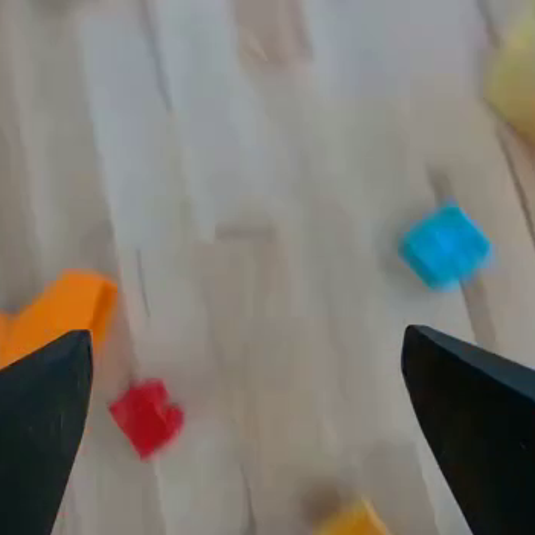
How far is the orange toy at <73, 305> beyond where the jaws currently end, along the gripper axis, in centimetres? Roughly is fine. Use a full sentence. Counting only the direction the gripper points, the orange toy at <73, 305> is ahead of the jaw tips by 13cm.
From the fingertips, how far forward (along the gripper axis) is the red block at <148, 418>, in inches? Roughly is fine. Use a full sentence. The axial distance from the jaws to the red block at <148, 418> is 4in.
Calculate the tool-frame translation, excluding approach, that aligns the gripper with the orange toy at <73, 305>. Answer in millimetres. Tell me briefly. The gripper should go 79mm to the left and 45mm down.
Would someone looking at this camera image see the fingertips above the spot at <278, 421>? Yes.
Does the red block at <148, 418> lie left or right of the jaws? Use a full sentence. In this image, the red block at <148, 418> sits on the gripper's left.
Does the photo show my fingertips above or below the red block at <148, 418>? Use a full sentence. In the photo, the fingertips are above the red block at <148, 418>.
